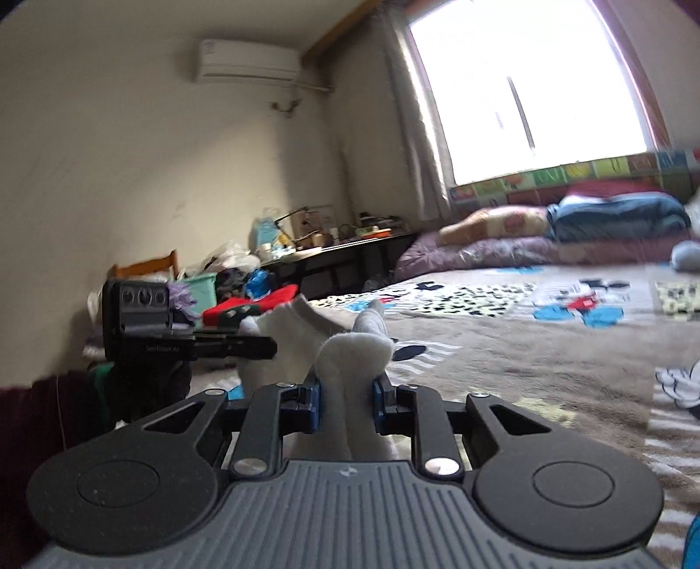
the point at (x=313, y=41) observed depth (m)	2.0
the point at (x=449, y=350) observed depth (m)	0.5
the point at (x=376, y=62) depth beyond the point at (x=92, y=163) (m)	0.5
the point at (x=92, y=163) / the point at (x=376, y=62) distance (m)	1.9
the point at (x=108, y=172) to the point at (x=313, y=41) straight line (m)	1.8
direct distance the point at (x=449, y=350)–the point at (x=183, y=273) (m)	1.6
